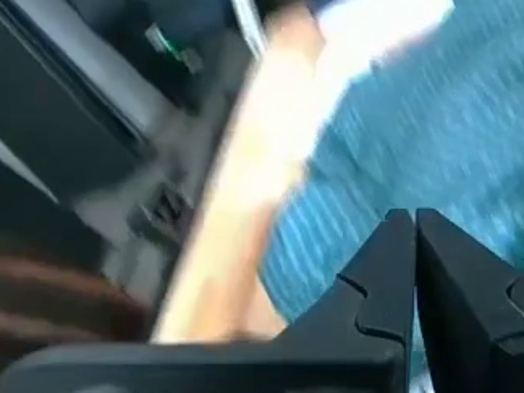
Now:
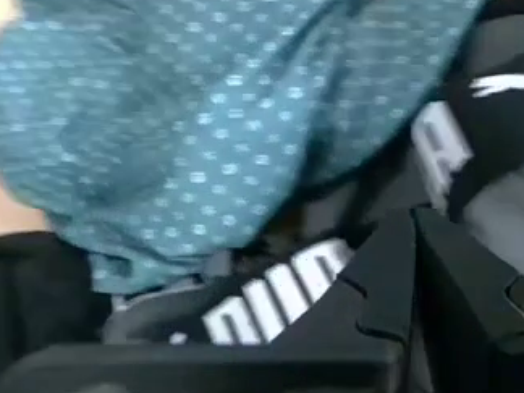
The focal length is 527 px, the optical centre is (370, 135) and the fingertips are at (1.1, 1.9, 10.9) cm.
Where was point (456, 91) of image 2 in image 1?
out of view
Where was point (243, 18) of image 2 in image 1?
[463, 173]
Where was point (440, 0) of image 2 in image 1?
out of view
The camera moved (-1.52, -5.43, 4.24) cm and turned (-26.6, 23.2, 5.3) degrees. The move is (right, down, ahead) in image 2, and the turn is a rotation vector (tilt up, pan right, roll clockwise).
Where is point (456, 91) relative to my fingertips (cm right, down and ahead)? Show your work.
Match in image 1: out of view, so can't triangulate
Depth ≈ 14.7 cm
Right of the camera = (x − centre x) × depth / focal length = (456 − 370) × 14.7 / 527 = 2.4 cm
Down from the camera = (y − centre y) × depth / focal length = (91 − 135) × 14.7 / 527 = -1.2 cm
From the fingertips = (right, down, depth) − fingertips = (2.4, -1.2, 14.7) − (1.1, 1.9, 10.9) = (1.3, -3.1, 3.8) cm
Would the fingertips close on that exact spot? no
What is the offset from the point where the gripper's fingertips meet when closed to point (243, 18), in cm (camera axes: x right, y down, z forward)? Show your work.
Match in image 1: (463, 173)
Lens distortion: small
Without the rotation = (463, 173) rotated by (26.6, -23.2, -5.3) degrees = (232, -87)
Parallax in y = -87 − 18 = -105 px
Pixels from centre = -87 − 135 = -222 px
Depth = (focal length × move down − pixels from centre × move ahead) / parallax = (527 × (-5.43) − (-222) × 4.24) / (-105) = (-2861.61 − (-941.28)) / (-105) = -1920.33 / (-105) = 18.3 cm
Right of the camera = (x − centre x) × depth / focal length = (243 − 370) × 18.3 / 527 = -4.4 cm
Down from the camera = (y − centre y) × depth / focal length = (18 − 135) × 18.3 / 527 = -4.1 cm
From the fingertips = (right, down, depth) − fingertips = (-4.4, -4.1, 18.3) − (1.1, 1.9, 10.9) = (-5.5, -6.0, 7.4) cm
Would the fingertips close on that exact spot? no
